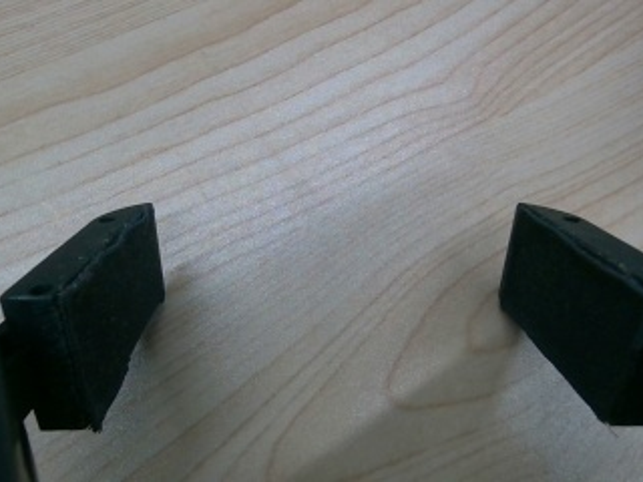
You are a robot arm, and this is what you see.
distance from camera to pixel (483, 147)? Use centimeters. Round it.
It's about 12 cm away.
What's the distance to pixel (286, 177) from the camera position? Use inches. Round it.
Depth: 4 in.
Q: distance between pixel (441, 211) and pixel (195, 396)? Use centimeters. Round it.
Around 7 cm.
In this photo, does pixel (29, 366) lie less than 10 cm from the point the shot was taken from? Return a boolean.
True
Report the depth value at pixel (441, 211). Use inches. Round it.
About 4 in.
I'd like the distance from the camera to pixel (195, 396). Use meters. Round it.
Roughly 0.09 m from the viewpoint.
